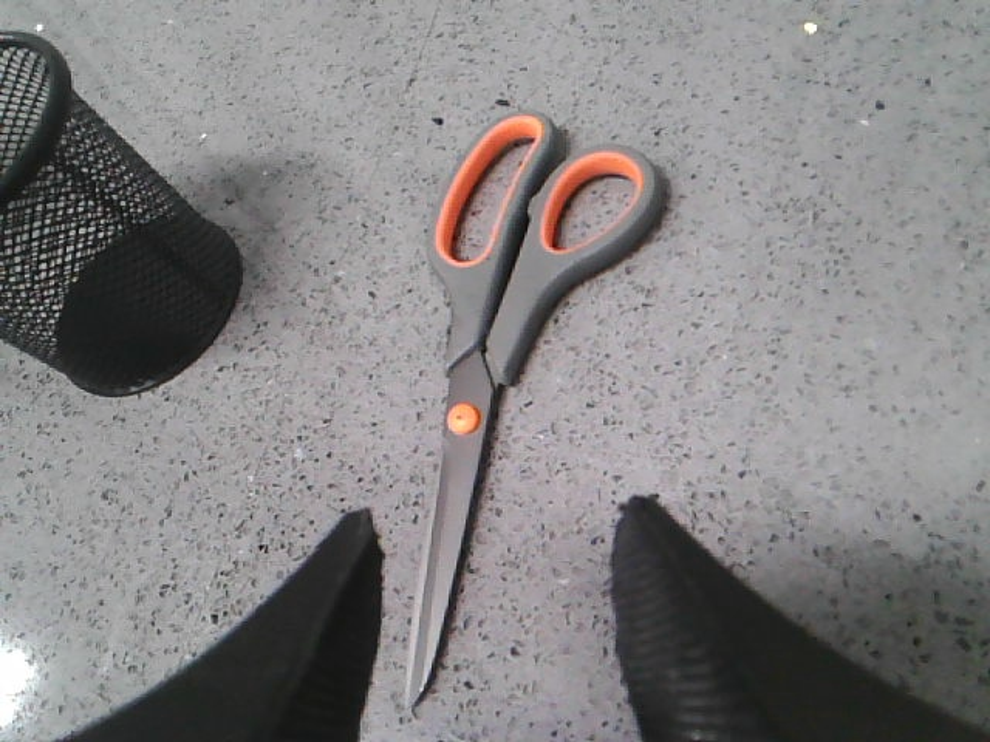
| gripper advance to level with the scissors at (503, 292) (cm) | 15 |
